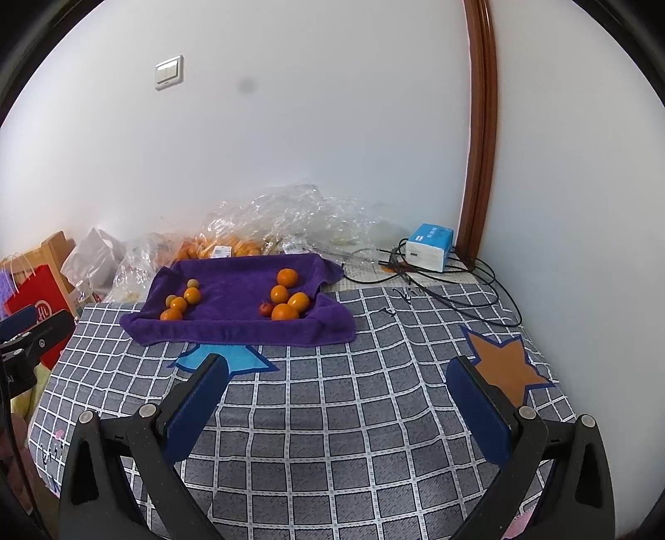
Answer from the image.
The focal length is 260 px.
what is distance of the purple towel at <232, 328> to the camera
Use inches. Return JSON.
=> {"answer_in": 13.8}
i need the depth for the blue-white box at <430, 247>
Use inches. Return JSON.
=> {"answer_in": 20.3}
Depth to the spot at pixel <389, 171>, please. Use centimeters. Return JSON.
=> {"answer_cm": 58.5}
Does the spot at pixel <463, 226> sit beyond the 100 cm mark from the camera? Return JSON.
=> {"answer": false}
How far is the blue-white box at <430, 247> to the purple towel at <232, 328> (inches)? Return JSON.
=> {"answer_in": 16.3}
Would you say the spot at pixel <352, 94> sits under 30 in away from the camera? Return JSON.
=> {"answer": true}
